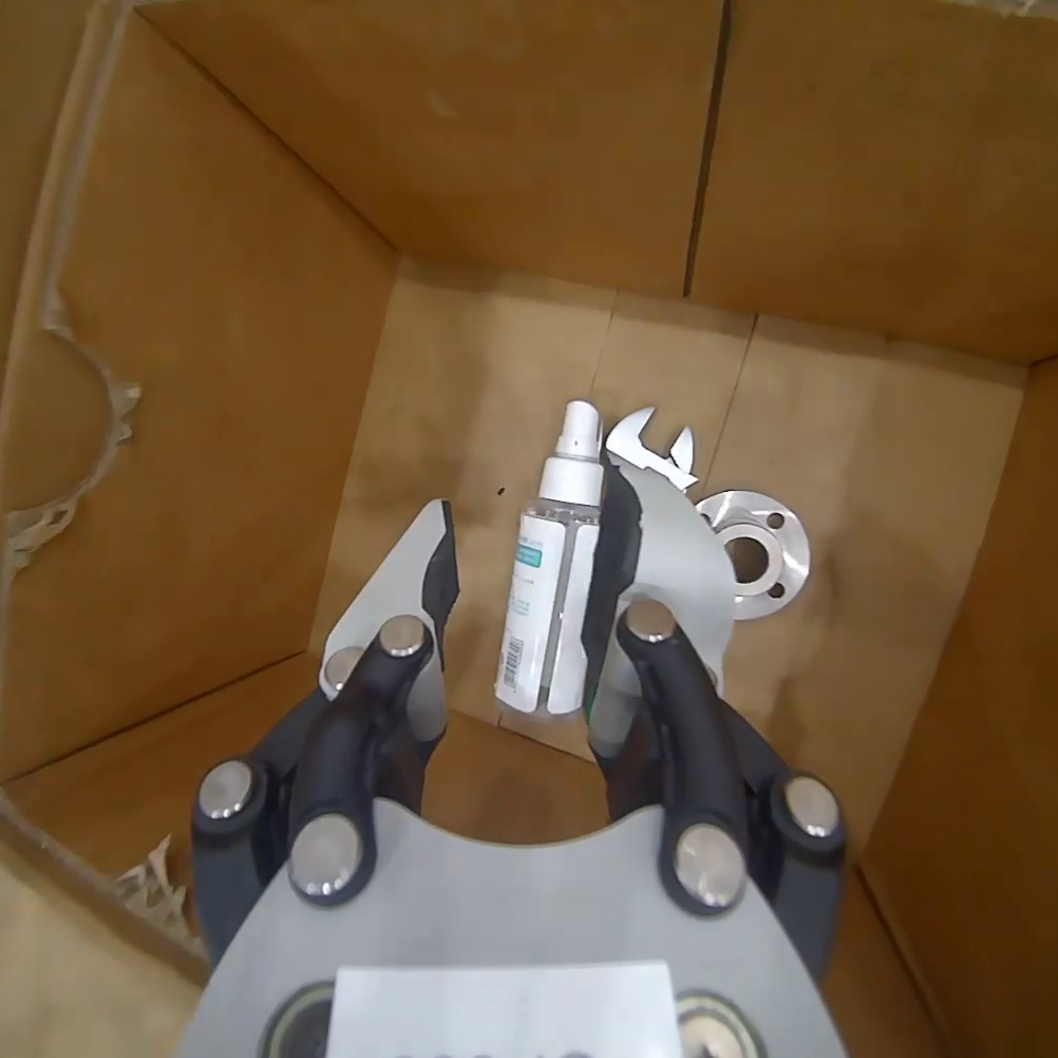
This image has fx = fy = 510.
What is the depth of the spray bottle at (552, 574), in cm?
20.9
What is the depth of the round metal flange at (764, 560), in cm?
21.2
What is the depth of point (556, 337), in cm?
24.0
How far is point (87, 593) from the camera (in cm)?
15.4
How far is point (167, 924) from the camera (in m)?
0.13
